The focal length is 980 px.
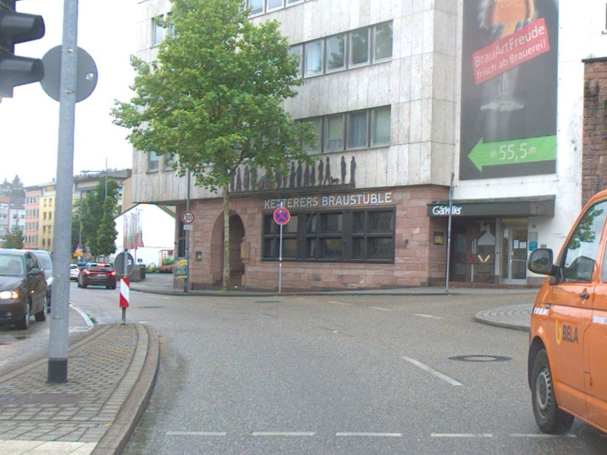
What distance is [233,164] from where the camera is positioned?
45026mm

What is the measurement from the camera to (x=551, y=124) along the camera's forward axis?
34.3 metres

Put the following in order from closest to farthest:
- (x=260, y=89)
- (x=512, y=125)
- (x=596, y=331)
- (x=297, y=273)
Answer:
(x=596, y=331) < (x=512, y=125) < (x=260, y=89) < (x=297, y=273)

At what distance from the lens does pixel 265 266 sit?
1824 inches

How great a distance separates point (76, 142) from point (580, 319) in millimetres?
5673

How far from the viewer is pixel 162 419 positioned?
356 inches

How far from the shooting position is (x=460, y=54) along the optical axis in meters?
38.1

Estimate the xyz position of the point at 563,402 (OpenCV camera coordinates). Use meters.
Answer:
(2.03, 1.30, 7.47)

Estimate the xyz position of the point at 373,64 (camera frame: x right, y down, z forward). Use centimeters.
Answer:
(291, -647, 4050)

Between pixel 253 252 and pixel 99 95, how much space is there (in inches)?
1446

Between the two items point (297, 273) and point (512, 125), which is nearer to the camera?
point (512, 125)

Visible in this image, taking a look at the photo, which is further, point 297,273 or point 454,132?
point 297,273

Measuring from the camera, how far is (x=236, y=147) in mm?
37886

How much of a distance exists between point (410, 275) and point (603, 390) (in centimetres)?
3195

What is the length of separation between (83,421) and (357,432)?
7.53 ft

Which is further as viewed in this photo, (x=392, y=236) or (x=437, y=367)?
(x=392, y=236)

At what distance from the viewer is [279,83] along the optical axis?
41447mm

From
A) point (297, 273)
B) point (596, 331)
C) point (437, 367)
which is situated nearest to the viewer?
point (596, 331)

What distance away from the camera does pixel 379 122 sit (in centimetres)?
4016

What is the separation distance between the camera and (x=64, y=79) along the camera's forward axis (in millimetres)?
10421

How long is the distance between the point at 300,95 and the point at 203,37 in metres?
6.28

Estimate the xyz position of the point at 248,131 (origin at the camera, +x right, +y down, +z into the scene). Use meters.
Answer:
(-2.17, -3.66, 39.43)

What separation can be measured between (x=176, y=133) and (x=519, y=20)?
612 inches
